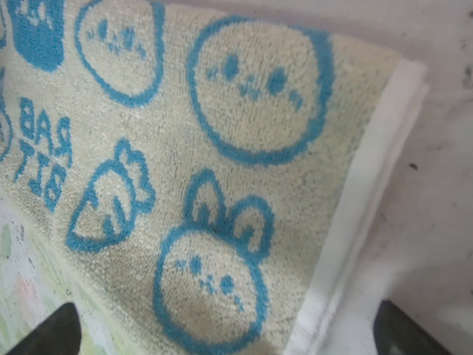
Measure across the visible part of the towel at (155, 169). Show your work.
Physical size ≈ 12.7 cm
Opposite edges: (124, 332), (188, 6)
Size in the image = √((188 - 124)² + (332 - 6)²) = 332 px
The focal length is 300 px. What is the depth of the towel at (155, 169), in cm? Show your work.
Depth = focal length · physical size / size in the image = 300 · 12.7 / 332 = 11.5 cm
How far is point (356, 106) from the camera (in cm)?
8.1
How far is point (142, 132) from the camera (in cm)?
12.3
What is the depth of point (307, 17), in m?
0.097
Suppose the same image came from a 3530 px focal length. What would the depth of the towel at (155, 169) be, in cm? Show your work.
Depth = focal length · physical size / size in the image = 3530 · 12.7 / 332 = 135.0 cm
